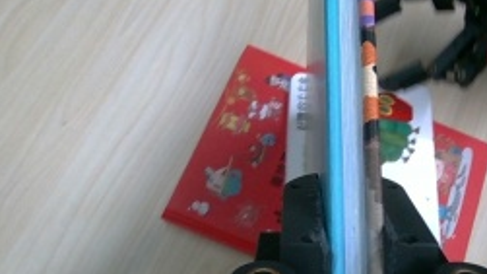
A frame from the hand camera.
1. Can I get the width of the book located at (226, 197) in inches?
Something like 3.0 in.
2. Work out how long the book located at (226, 197) is. I need it in inches.
6.8 in.
